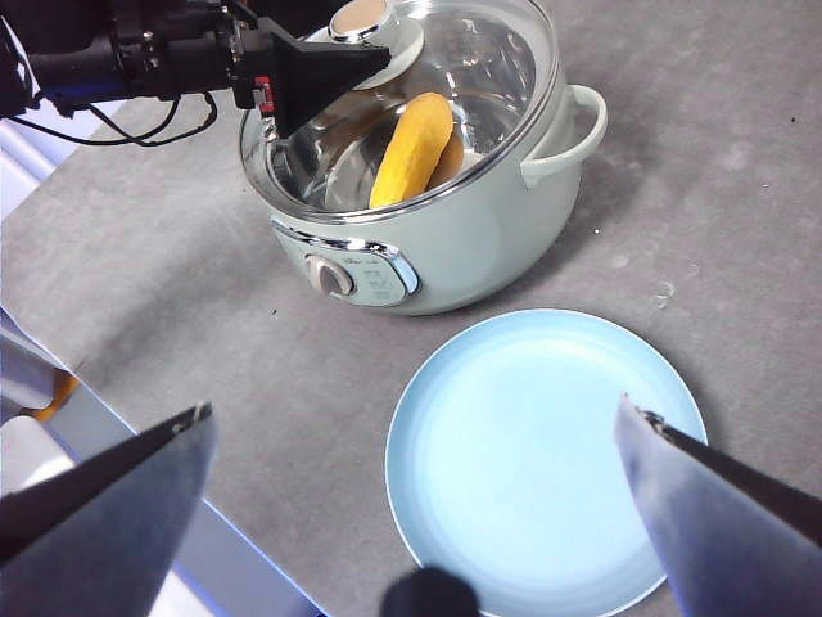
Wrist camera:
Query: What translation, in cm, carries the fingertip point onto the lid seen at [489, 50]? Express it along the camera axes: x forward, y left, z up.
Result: (32.4, -5.4, 22.7)
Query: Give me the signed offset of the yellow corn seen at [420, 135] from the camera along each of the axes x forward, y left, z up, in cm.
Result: (46.2, 0.1, 13.6)
